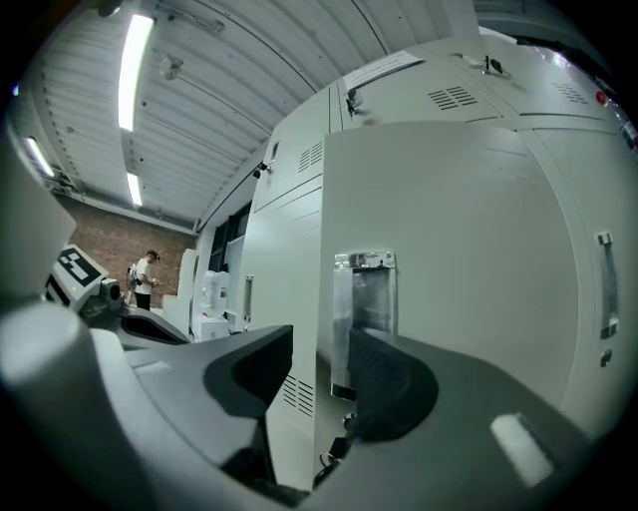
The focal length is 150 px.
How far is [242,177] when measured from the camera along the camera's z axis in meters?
1.89

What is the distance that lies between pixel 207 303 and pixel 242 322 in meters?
1.31

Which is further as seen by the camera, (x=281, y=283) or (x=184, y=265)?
(x=184, y=265)

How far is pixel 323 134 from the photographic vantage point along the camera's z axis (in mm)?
286

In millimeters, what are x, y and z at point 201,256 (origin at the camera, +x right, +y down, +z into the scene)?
(-2846, 80, 3027)

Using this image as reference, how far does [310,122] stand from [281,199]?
25.0cm

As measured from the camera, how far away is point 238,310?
341 mm

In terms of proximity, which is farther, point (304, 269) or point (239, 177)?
point (239, 177)

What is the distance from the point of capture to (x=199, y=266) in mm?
2956

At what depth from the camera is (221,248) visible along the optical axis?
273.9 centimetres

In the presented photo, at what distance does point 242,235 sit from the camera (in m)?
2.52

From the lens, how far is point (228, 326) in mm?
1284

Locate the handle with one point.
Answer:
(364,298)

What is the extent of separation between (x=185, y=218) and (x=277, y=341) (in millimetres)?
5039

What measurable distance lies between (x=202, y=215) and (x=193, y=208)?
1.300 feet

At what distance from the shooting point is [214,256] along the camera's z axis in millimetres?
3067

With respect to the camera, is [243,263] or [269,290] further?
[243,263]

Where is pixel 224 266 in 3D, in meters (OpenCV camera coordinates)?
(-1.856, 0.255, 2.588)
